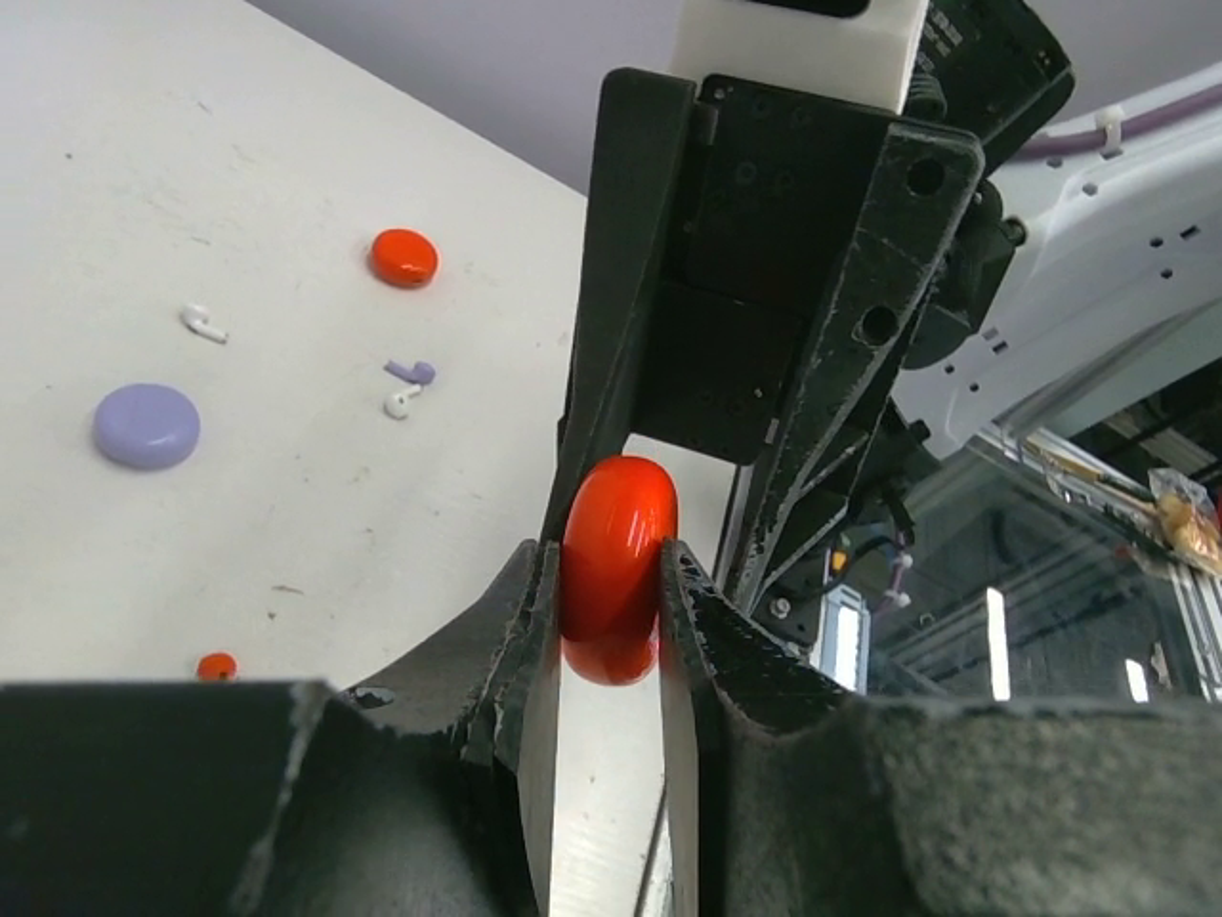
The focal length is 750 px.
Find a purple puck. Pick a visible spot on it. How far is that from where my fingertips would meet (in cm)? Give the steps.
Where the fingertips would meet: at (612, 556), depth ≈ 14.9 cm
Purple puck: at (146, 425), depth ≈ 39.5 cm
Forward = object depth − fingertip depth = 39.5 − 14.9 = 24.6 cm
Right of the fingertips ≈ -24.8 cm
Down from the fingertips ≈ -4.0 cm
Total distance = √(forward² + right² + down²) = √(24.6² + (-24.8)² + (-4.0)²) = 35.2 cm
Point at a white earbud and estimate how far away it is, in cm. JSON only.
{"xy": [197, 316], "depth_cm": 46.1}
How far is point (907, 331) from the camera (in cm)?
19.2
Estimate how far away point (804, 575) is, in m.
0.545
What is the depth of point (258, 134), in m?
0.583
